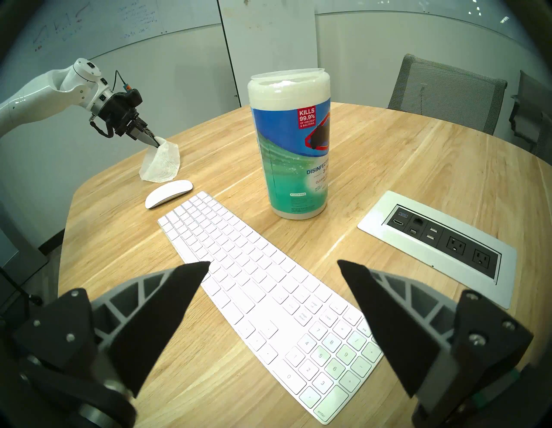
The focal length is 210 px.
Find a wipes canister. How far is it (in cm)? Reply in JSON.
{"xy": [290, 100], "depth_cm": 23.0}
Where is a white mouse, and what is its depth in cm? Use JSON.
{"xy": [173, 189], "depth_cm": 46.3}
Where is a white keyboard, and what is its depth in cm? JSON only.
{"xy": [307, 335], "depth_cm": 21.9}
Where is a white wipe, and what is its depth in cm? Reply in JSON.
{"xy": [162, 161], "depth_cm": 54.2}
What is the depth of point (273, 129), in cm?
25.7
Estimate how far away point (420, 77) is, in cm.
73.8
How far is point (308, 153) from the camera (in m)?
0.275
